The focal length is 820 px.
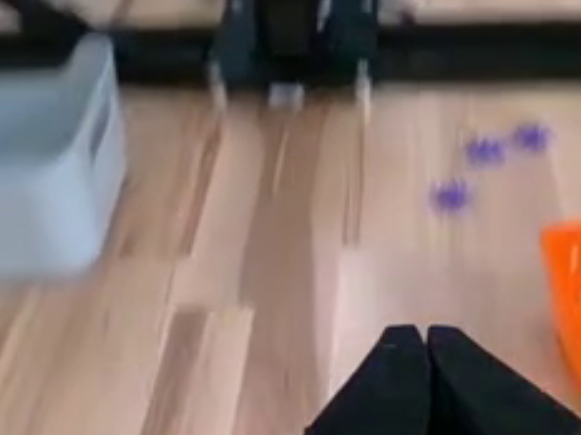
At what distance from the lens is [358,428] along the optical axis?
0.074 metres

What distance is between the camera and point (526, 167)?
521 mm

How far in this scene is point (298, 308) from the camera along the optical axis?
448mm

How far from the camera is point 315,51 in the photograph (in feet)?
1.956

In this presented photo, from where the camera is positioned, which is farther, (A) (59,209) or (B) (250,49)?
(B) (250,49)

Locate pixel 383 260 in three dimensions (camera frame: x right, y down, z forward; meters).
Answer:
(0.055, 0.025, 0.470)

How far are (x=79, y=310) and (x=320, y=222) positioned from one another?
0.489 feet

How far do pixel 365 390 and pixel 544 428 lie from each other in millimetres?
19

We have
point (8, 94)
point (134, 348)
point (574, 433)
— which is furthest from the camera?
point (8, 94)

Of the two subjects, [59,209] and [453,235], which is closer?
[59,209]

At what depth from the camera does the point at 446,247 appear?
47.2 centimetres

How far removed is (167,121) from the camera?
59.5 cm

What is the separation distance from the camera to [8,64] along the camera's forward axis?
0.661 metres

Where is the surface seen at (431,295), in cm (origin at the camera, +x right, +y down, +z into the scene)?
(7.9, 4.3, 44.6)

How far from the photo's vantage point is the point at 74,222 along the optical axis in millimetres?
451

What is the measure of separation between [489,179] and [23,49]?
38.1 centimetres

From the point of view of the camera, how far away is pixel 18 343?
448mm

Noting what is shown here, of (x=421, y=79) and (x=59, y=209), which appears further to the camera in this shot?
(x=421, y=79)

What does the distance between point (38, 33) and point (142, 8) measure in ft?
0.493

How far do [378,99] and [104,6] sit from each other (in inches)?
11.68

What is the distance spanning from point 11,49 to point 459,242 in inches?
15.63

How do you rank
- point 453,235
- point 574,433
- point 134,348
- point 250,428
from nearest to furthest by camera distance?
point 574,433, point 250,428, point 134,348, point 453,235

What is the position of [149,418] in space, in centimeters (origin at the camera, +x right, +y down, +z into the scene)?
(-6.8, 9.8, 40.2)
